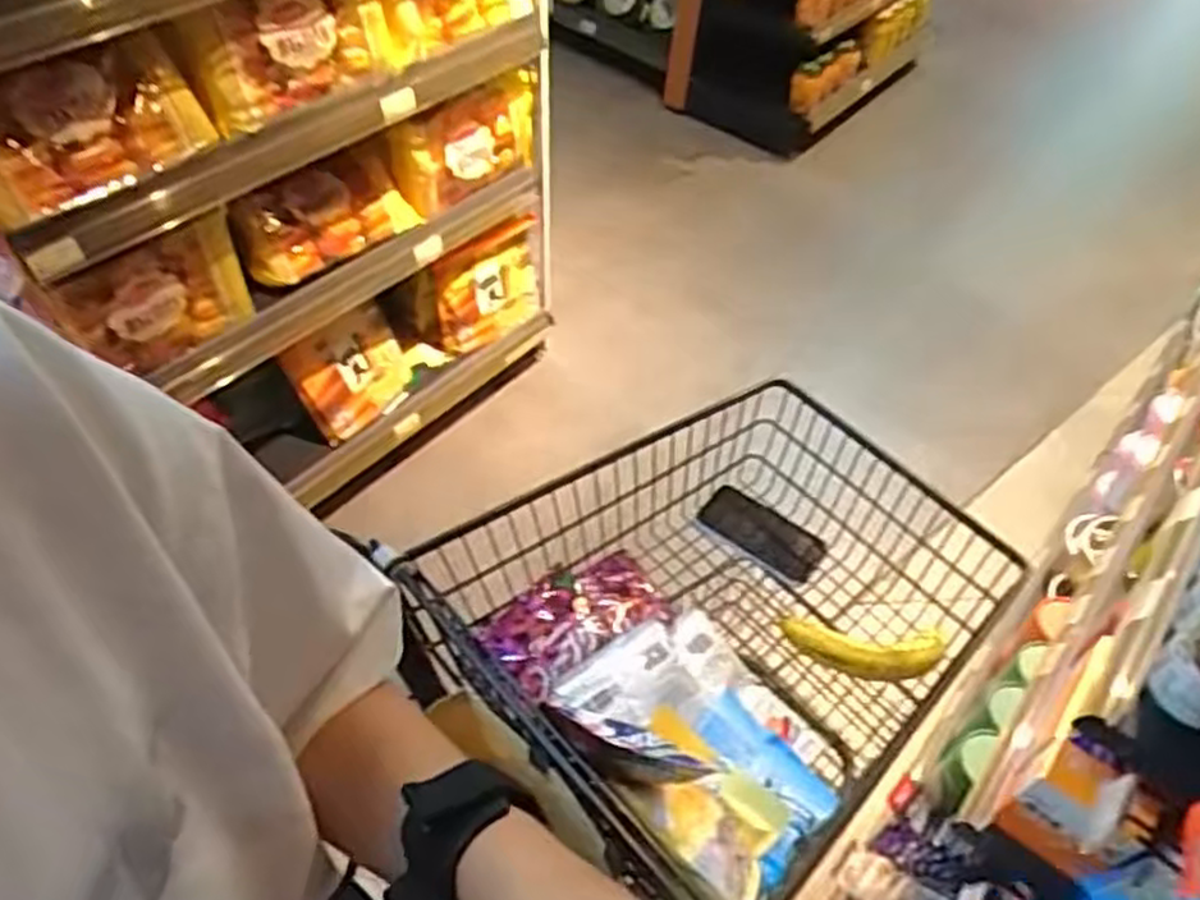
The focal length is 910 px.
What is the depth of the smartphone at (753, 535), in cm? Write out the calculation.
Opposite edges: (707, 499), (816, 569)
Actual size across the line of sight ≈ 16.2 cm
Size in pixels = sqrt((816 - 707)^2 + (569 - 499)^2) = 130 px
Distance from the camera = focal length * actual size / size in pixels = 910 * 16.2 / 130 = 113.4 cm
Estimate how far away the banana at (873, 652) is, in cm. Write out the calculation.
Opposite edges: (780, 630), (946, 648)
Actual size across the line of sight ≈ 19.0 cm
Size in pixels = sqrt((946 - 780)^2 + (648 - 630)^2) = 167 px
Distance from the camera = focal length * actual size / size in pixels = 910 * 19.0 / 167 = 103.5 cm
